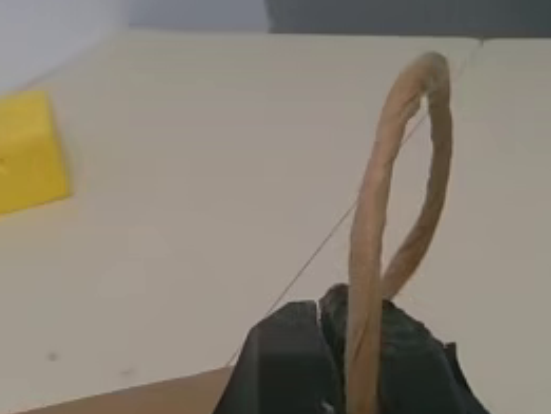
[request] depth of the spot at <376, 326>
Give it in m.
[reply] approx. 0.075 m
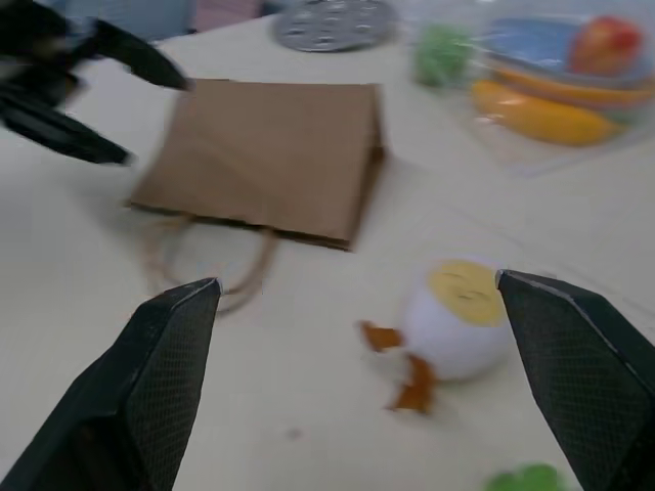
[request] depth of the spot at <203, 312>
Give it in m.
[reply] approx. 0.088 m
